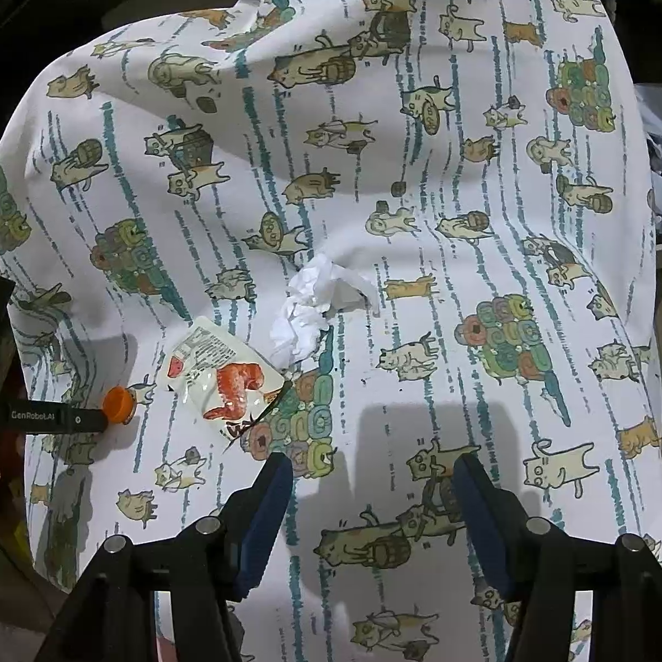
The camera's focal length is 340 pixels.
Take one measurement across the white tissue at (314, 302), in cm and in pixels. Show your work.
Actual size ≈ 7.9 cm
Edge pixels: (270, 329), (361, 276)
Apparent size = sqrt((361 - 270)^2 + (329 - 276)^2) = 105 px
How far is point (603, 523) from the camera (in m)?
0.154
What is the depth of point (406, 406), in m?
0.212
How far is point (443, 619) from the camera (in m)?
0.143
